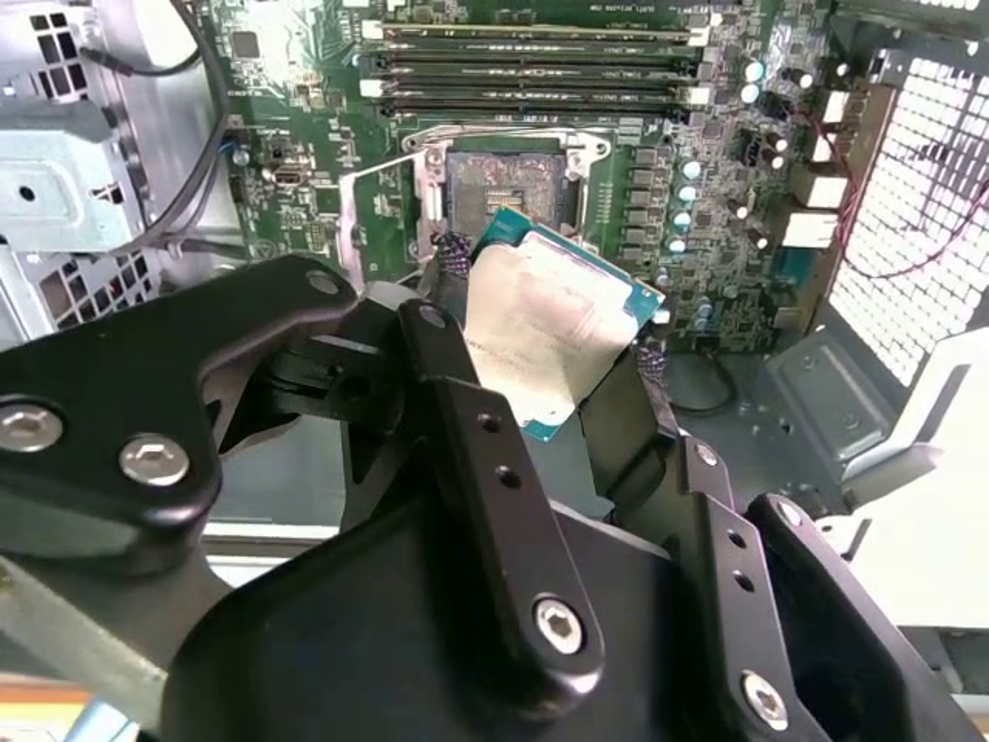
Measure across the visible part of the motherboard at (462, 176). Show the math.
Real span ≈ 29.6 cm
Endpoints: (232, 176), (838, 176)
Span in pixels = 838 - 232 = 606 px
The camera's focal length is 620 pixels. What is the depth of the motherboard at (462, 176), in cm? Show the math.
Depth = focal length * real span / span in pixels = 620 * 29.6 / 606 = 30.3 cm
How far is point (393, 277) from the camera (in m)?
0.345
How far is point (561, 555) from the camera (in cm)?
7.0
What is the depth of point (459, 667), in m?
0.061
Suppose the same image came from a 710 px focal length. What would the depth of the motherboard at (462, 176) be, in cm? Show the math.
Depth = focal length * real span / span in pixels = 710 * 29.6 / 606 = 34.7 cm
